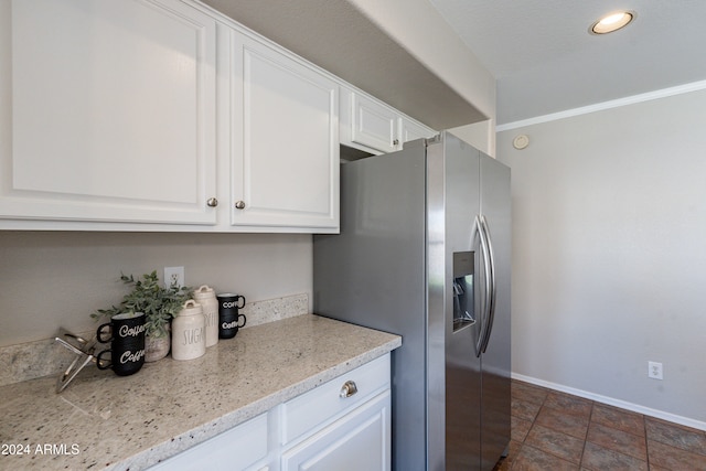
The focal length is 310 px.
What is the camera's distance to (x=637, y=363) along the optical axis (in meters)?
2.27

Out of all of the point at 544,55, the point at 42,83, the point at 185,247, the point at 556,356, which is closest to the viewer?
the point at 42,83

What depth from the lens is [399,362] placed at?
1324 millimetres

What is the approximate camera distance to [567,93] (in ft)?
7.32

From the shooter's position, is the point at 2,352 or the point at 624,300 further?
the point at 624,300

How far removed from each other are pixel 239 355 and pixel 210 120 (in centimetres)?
81

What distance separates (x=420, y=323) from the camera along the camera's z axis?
1246 mm

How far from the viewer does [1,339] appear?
897mm

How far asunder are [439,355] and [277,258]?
885 mm

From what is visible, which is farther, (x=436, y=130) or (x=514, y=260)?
(x=514, y=260)

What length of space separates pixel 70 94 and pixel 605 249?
3.15 m

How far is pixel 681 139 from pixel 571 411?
2.08 metres

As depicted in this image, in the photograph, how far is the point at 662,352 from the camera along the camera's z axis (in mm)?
2188

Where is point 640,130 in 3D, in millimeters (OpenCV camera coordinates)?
(2116, -771, 2289)

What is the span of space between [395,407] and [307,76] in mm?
1473

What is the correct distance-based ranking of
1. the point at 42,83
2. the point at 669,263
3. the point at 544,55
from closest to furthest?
the point at 42,83
the point at 544,55
the point at 669,263

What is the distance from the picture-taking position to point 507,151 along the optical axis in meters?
2.88

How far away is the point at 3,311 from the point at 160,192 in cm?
56

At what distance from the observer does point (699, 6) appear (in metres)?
1.36

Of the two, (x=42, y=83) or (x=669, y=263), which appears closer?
(x=42, y=83)

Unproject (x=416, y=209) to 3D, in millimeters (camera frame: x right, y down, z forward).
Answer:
(258, -108, 1263)

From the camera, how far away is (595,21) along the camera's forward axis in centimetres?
145

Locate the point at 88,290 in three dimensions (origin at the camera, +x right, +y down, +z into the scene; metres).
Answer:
(-0.89, 0.19, 1.04)
